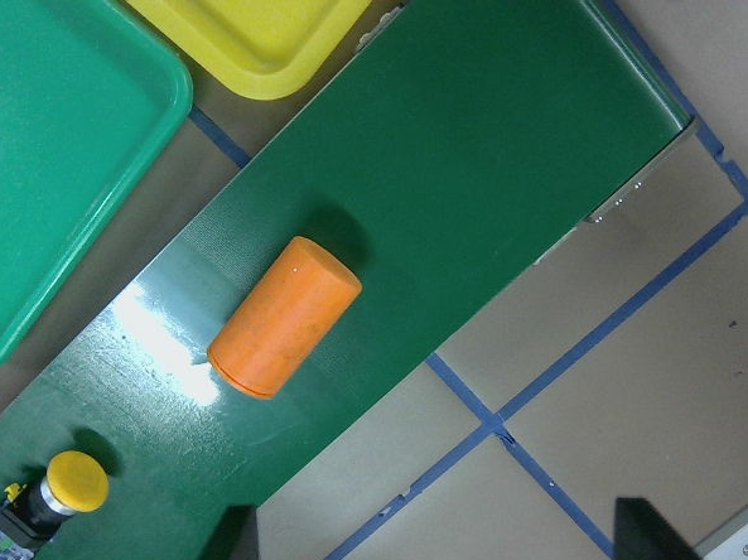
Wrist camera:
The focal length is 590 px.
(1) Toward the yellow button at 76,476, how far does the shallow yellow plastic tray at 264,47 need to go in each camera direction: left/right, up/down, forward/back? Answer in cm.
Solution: Left 10.8 cm, down 26.3 cm, back 2.0 cm
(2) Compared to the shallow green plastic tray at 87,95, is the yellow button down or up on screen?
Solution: Down
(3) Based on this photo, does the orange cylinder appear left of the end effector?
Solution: Yes
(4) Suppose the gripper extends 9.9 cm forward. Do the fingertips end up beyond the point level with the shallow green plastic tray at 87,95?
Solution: No
